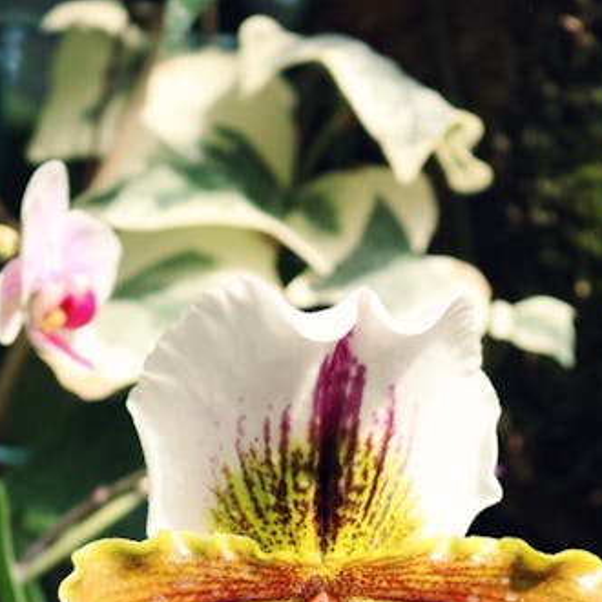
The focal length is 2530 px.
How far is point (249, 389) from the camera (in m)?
0.423
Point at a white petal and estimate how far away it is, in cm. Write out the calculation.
Location: (287, 407)
Edge pixels: (130, 407), (495, 425)
Size in the image = √((495 - 130)² + (425 - 407)²) = 365 px
Real size ≈ 6.2 cm
Distance = focal length × real size / size in the image = 2530 × 6.2 / 365 = 43.0 cm
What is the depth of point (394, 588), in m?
0.433
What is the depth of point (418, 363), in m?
0.431
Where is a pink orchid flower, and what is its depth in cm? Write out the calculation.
Location: (61, 289)
Edge pixels: (39, 166), (83, 398)
Size in the image = √((83 - 39)² + (398 - 166)²) = 236 px
Real size ≈ 4.7 cm
Distance = focal length × real size / size in the image = 2530 × 4.7 / 236 = 50.4 cm
